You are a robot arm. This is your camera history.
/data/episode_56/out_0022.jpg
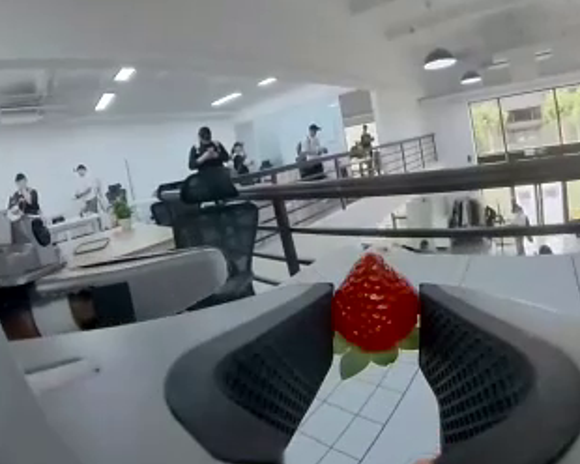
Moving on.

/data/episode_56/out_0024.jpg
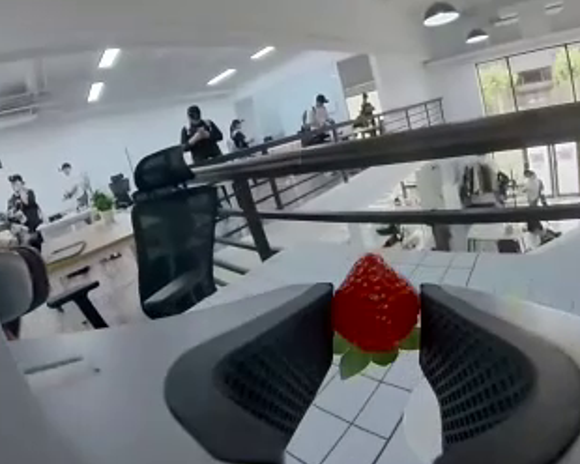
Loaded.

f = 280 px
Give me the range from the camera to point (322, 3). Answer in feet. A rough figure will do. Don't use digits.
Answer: Eleven feet.
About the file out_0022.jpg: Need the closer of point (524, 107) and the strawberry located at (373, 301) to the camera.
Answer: The strawberry located at (373, 301).
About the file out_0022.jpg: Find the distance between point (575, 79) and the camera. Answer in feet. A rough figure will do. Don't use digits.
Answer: Eleven feet.
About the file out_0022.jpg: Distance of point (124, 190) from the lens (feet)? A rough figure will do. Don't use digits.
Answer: Twenty-two feet.
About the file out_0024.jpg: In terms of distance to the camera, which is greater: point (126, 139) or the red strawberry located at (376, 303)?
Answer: Point (126, 139).
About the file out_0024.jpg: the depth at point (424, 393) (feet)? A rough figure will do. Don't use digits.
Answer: One foot.
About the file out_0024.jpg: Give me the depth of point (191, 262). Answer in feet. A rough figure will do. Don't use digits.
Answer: Four feet.
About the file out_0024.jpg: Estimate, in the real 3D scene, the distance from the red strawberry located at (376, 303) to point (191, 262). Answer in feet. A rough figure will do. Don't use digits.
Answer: Four feet.
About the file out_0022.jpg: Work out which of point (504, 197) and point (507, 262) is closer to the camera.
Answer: Point (507, 262).
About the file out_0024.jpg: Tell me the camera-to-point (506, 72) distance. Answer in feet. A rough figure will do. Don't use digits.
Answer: Fourteen feet.
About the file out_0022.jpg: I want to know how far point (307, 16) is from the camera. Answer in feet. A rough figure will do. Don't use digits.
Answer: Eleven feet.
